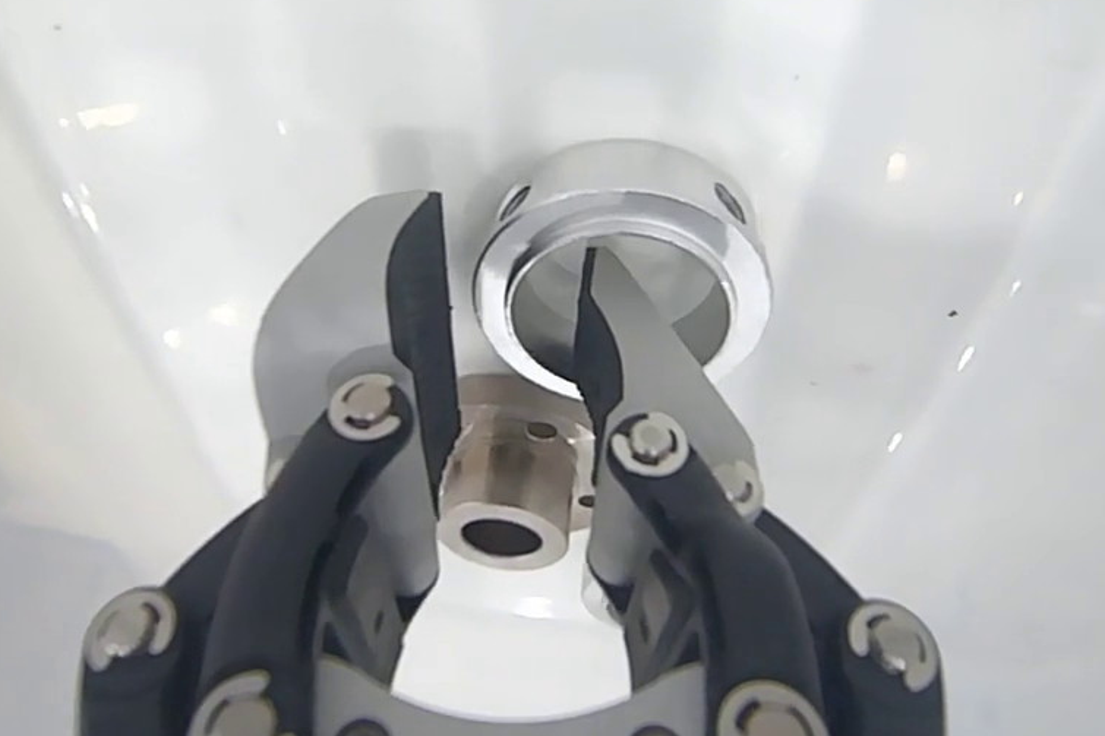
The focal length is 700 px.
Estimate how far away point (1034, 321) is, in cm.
12.5
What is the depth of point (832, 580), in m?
0.078
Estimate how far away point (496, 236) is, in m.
0.118
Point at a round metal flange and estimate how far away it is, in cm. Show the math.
Pixel: (678, 218)
Opposite edges: (475, 283), (761, 245)
Size in pixels = √((761 - 475)² + (283 - 245)²) = 289 px
Physical size ≈ 4.8 cm
Depth = focal length · physical size / size in pixels = 700 · 4.8 / 289 = 11.6 cm
